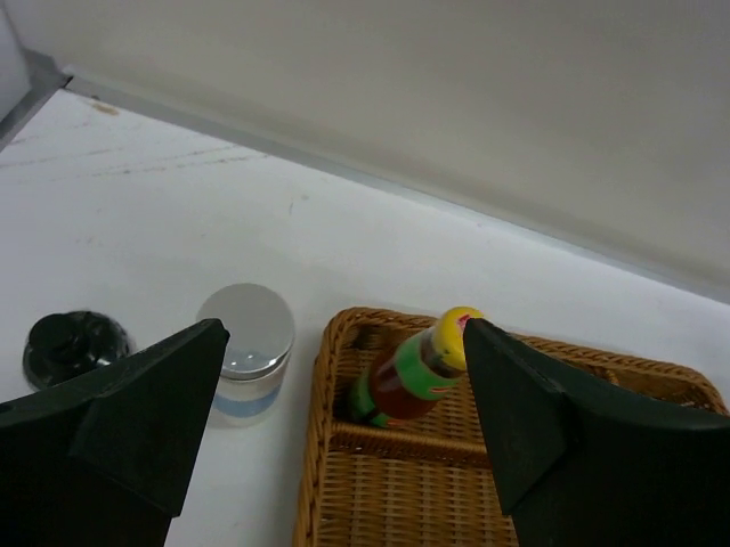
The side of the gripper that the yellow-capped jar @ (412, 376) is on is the right.
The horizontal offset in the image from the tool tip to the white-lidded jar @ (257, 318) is 5.4 cm left.
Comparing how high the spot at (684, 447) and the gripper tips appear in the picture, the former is lower.
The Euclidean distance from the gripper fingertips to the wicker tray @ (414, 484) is 28.2 cm.
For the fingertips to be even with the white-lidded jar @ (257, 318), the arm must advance 6.9 cm.
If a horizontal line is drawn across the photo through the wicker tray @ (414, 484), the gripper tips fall above it.
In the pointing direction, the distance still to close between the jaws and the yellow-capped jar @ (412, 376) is 4.4 cm.
